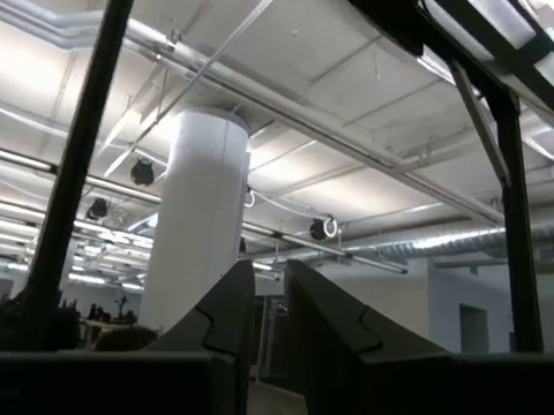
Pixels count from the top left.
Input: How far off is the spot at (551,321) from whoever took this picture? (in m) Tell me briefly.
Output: The depth of the spot at (551,321) is 5.07 m.
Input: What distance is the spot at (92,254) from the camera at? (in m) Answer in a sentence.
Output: In this image, the depth of the spot at (92,254) is roughly 5.44 m.
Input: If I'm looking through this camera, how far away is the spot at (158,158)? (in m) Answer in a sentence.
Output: The spot at (158,158) has a depth from the camera of 4.12 m.
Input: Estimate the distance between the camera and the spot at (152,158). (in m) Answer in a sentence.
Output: The estimated depth of the spot at (152,158) from the camera is 4.10 m.
